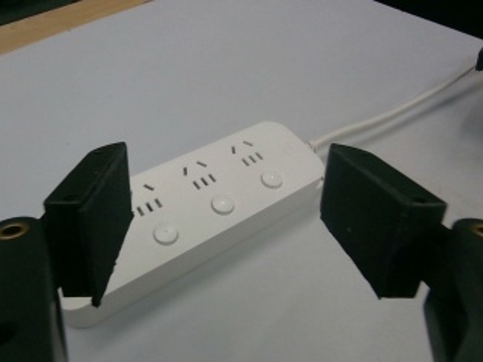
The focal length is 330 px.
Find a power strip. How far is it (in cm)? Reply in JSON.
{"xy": [209, 198], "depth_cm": 21.6}
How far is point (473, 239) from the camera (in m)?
0.067
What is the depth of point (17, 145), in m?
0.277
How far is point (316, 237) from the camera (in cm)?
23.8
